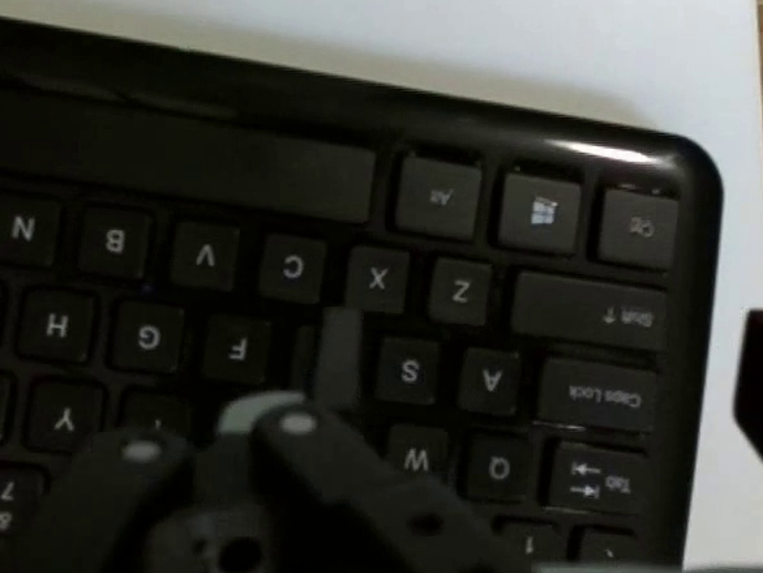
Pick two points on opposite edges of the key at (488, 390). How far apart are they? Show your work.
Real size ≈ 1.5 cm
Endpoints: (485, 415), (493, 350)
Size in pixels = √((493 - 485)² + (415 - 350)²) = 65 px
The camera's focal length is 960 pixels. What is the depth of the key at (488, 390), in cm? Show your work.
Depth = focal length × real size / size in pixels = 960 × 1.5 / 65 = 22.2 cm
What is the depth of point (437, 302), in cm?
21.3
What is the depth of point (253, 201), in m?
0.208
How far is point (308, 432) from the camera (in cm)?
12.0
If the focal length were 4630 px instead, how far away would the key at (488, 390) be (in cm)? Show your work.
Depth = focal length × real size / size in pixels = 4630 × 1.5 / 65 = 106.8 cm
